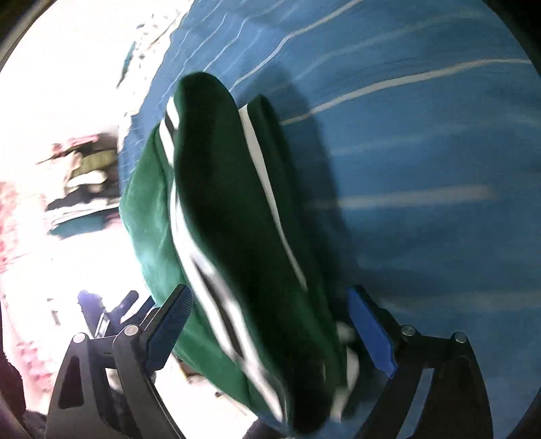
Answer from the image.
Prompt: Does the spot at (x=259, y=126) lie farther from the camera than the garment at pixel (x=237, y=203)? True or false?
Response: True.

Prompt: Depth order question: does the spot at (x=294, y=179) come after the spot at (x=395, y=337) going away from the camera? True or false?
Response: True.

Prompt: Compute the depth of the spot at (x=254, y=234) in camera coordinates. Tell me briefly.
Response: Looks like 13.3 cm.

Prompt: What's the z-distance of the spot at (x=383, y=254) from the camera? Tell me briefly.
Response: I'd estimate 12.6 cm.

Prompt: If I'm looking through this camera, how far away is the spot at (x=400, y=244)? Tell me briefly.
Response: Its depth is about 11.6 cm.

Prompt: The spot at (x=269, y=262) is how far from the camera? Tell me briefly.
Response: 13.1 cm.

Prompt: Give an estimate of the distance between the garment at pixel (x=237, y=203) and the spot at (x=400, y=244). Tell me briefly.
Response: I'd say 11.0 cm.

